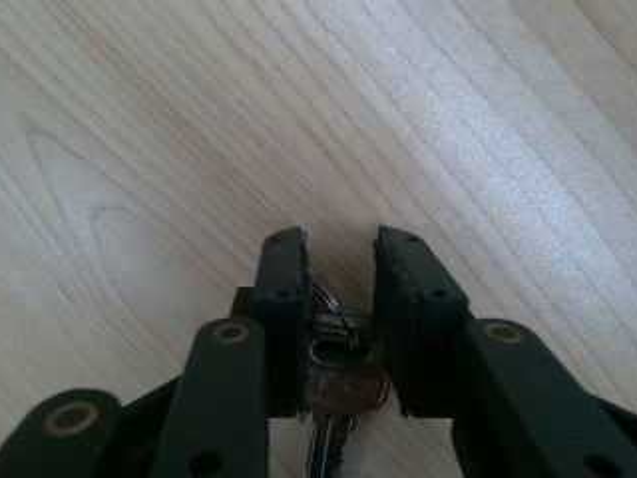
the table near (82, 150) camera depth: 11.4 cm
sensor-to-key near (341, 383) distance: 9.0 cm
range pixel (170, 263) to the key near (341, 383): 5.7 cm
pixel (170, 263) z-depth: 11.6 cm
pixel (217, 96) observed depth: 10.9 cm
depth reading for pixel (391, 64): 10.5 cm
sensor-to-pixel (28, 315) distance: 12.1 cm
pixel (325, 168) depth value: 10.9 cm
